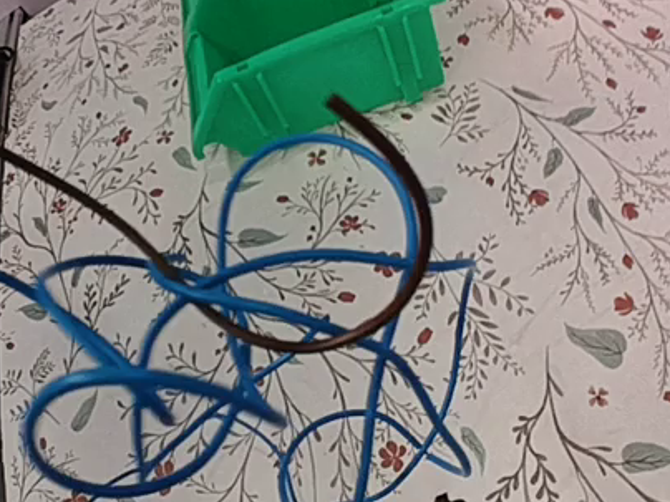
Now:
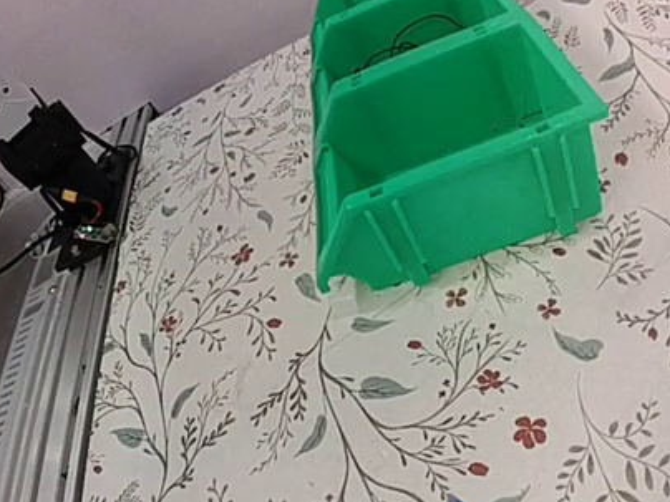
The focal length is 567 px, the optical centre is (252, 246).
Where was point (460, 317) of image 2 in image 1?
[321, 173]
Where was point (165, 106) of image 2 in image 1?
[36, 9]
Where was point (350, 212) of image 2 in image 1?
[220, 86]
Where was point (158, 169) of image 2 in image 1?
[34, 68]
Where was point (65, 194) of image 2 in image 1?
out of view
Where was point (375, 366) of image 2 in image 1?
[249, 220]
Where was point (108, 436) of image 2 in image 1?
[15, 314]
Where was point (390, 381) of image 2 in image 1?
[263, 231]
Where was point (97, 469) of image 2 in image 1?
[9, 346]
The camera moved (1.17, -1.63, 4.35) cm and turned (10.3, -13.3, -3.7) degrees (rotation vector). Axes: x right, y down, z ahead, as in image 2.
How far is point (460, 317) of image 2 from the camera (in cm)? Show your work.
In image 1: (321, 173)
Lens distortion: too large to triangulate
Estimated depth: about 29.1 cm
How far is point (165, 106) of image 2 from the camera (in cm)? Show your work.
In image 1: (36, 9)
Lens distortion: too large to triangulate
Estimated depth: about 79.4 cm
